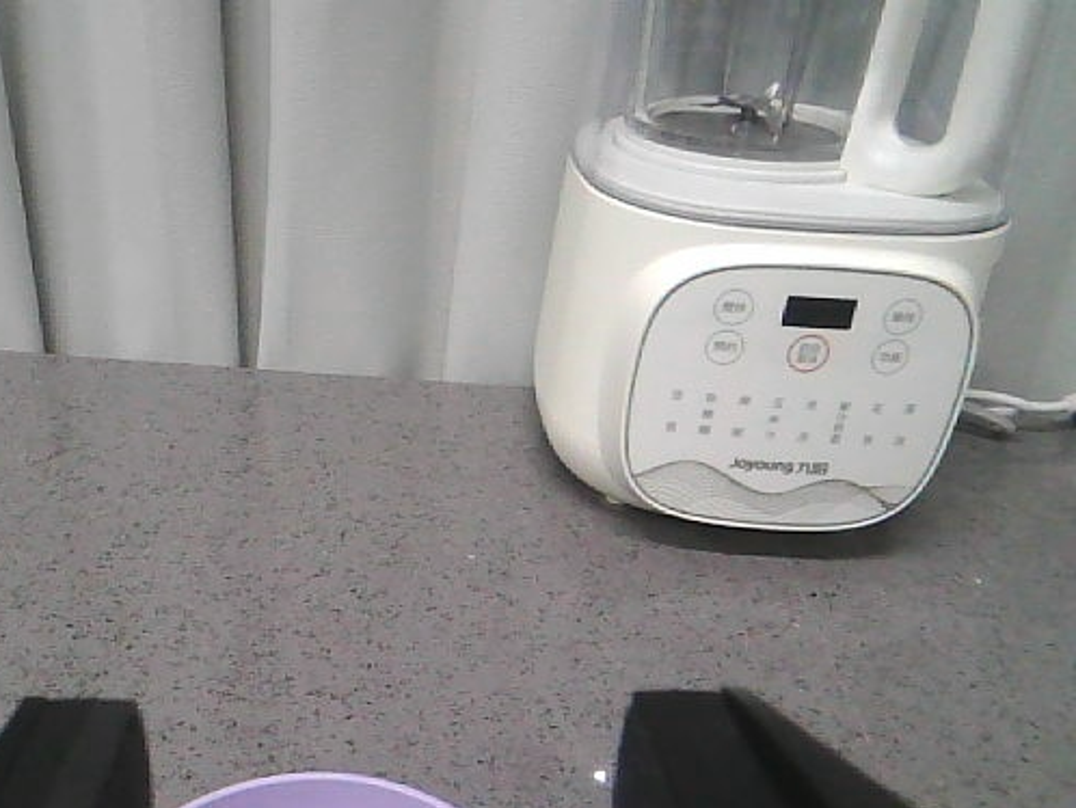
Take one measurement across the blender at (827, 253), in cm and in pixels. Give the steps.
True size ≈ 19.7 cm
Endpoints: (561, 208), (987, 281)
Size in the image = √((987 − 561)² + (281 − 208)²) = 432 px
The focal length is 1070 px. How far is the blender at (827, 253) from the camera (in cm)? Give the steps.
Depth = focal length × true size ÷ size in the image = 1070 × 19.7 ÷ 432 = 48.8 cm
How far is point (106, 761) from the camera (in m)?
0.10
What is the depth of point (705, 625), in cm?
49.3
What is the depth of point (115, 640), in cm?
46.6
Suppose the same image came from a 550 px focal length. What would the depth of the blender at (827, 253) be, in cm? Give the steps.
Depth = focal length × true size ÷ size in the image = 550 × 19.7 ÷ 432 = 25.1 cm
